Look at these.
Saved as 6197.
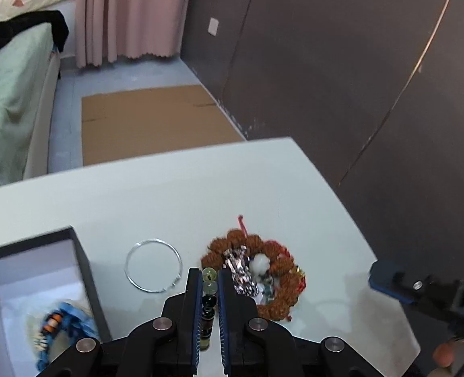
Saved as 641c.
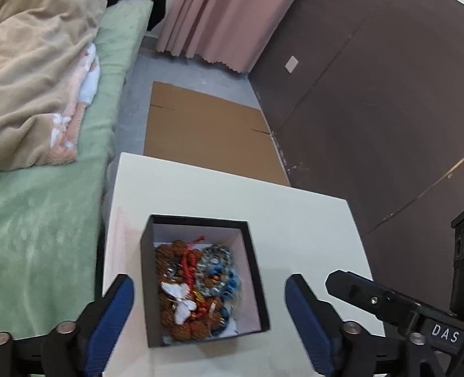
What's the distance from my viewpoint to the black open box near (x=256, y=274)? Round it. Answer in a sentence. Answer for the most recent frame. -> Looking through the camera, the black open box near (x=256, y=274) is about 0.24 m away.
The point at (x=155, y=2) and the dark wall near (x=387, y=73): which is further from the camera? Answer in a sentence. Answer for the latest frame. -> Of the point at (x=155, y=2) and the dark wall near (x=387, y=73), the one sitting further away is the point at (x=155, y=2).
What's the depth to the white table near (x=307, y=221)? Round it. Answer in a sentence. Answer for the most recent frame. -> Seen from the camera, the white table near (x=307, y=221) lies at a depth of 0.40 m.
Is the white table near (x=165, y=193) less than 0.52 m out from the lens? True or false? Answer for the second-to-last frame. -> True.
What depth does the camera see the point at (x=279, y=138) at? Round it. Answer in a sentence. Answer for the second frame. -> Seen from the camera, the point at (x=279, y=138) lies at a depth of 1.34 m.
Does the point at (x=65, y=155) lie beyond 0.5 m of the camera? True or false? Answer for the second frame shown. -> False.
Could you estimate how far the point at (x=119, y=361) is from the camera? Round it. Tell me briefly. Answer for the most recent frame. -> The scene depth at the point at (x=119, y=361) is 0.17 m.
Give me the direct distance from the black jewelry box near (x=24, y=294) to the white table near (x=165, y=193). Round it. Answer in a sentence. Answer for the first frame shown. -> As the crow flies, the black jewelry box near (x=24, y=294) to the white table near (x=165, y=193) is 0.18 m.
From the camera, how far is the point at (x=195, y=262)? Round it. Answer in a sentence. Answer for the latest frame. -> The camera is separated from the point at (x=195, y=262) by 0.24 m.
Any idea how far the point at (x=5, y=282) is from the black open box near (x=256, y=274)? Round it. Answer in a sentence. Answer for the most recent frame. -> Measured point to point, the point at (x=5, y=282) and the black open box near (x=256, y=274) are 0.26 m apart.
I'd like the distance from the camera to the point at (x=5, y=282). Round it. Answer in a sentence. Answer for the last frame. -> Along the camera's viewing axis, the point at (x=5, y=282) is 0.15 m out.
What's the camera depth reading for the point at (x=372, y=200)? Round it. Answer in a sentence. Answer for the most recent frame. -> The estimated depth of the point at (x=372, y=200) from the camera is 0.78 m.
